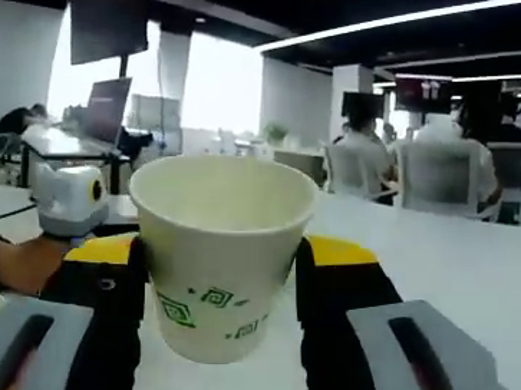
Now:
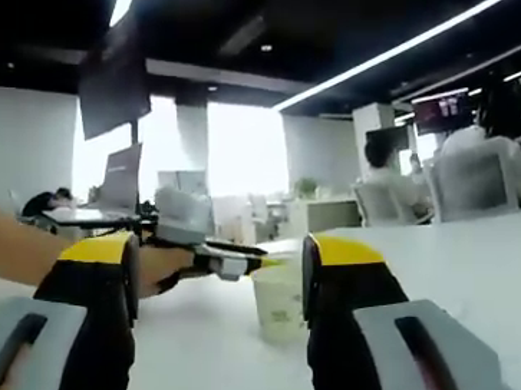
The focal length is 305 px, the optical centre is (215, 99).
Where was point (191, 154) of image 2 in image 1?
[168, 81]
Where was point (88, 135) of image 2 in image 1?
[75, 60]
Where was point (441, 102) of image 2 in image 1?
[423, 83]
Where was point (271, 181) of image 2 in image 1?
[242, 120]
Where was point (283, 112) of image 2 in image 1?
[264, 54]
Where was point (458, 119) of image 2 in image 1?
[437, 104]
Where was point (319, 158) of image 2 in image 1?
[292, 106]
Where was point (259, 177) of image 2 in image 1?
[231, 114]
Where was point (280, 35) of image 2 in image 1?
out of view
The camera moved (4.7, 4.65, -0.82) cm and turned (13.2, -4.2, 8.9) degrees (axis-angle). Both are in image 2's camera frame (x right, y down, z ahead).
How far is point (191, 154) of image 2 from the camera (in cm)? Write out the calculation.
Match in image 1: (168, 81)
Lens distortion: small
Corrected for the turn = (168, 81) rotated by (-13.2, 4.2, -8.9) degrees = (193, 157)
Parallax in y = 157 - 154 = 3 px, too small to triangulate
Estimated depth ≈ 532.5 cm
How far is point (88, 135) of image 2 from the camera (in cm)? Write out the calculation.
Match in image 1: (75, 60)
Lens distortion: too large to triangulate
Estimated depth ≈ 124.9 cm
